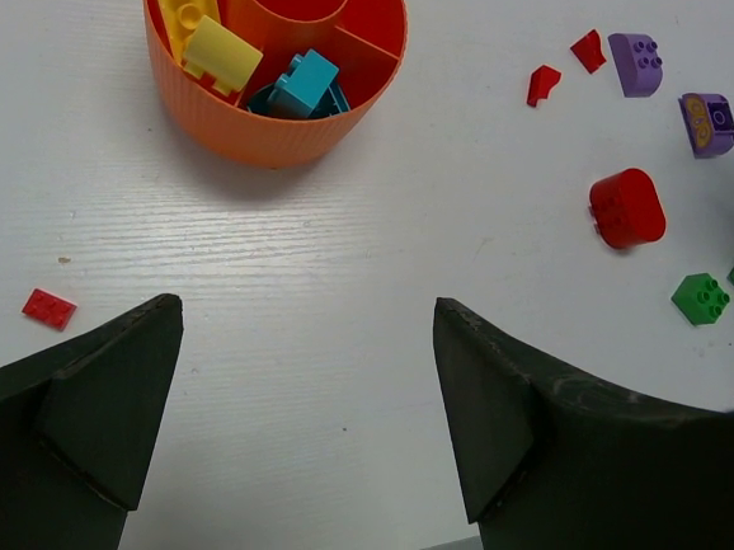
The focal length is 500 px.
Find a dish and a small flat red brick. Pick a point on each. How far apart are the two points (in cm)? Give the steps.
Dish: pixel (231, 125), depth ≈ 27.0 cm
Small flat red brick: pixel (48, 309), depth ≈ 29.2 cm
Offset in the image plane ≈ 15.2 cm
Depth offset = 29.2 − 27.0 = 2.2 cm
Total distance = √(offset in the image plane² + depth offset²) = √(15.2² + 2.2²) = 15.4 cm
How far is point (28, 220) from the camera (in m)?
0.303
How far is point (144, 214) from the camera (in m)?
0.323
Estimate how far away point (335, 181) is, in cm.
36.6
